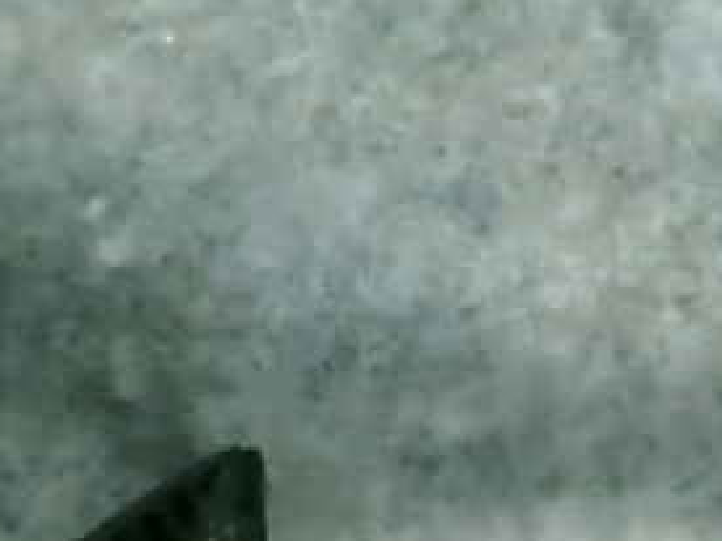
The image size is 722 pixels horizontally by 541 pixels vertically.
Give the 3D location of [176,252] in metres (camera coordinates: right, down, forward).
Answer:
(-0.019, -0.002, 0.119)

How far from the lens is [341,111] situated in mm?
116

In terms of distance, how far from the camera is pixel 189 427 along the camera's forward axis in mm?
122

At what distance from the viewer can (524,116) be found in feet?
0.381

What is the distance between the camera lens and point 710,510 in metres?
0.123

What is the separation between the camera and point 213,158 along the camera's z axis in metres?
0.117

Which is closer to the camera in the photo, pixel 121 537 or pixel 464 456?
pixel 121 537

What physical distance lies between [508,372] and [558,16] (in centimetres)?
3.6

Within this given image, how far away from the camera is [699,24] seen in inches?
4.52

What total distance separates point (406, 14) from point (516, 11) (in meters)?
0.011

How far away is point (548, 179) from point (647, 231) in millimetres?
11

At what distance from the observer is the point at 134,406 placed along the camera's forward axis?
121mm

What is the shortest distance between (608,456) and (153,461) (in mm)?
47

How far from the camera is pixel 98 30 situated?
11.5 centimetres

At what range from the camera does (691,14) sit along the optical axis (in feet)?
0.376

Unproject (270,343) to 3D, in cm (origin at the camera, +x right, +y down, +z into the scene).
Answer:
(-0.9, 0.7, 12.0)

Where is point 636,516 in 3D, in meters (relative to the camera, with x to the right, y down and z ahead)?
(0.029, 0.026, 0.123)

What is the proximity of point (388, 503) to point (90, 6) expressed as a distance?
59 mm
